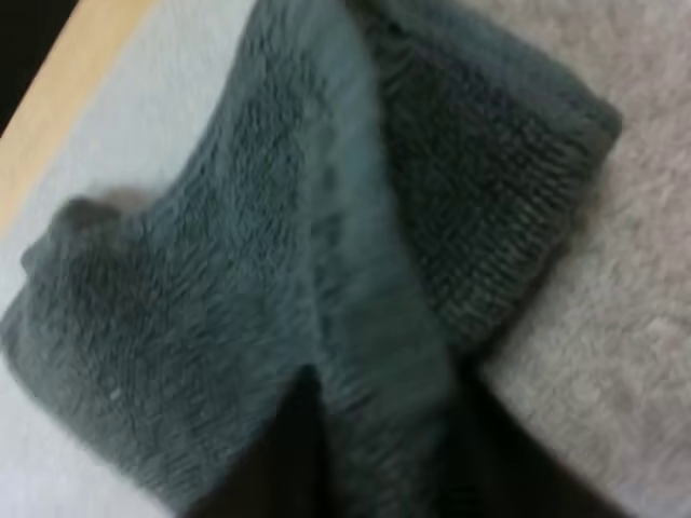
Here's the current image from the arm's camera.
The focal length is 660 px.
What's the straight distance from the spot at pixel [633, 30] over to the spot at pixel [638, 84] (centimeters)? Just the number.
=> 0.9
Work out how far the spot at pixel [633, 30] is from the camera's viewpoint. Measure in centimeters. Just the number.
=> 11.3
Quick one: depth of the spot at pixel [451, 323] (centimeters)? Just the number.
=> 11.1
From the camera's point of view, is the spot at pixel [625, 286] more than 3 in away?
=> Yes.
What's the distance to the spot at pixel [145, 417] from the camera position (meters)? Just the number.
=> 0.171
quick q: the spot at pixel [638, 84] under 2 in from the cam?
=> No.
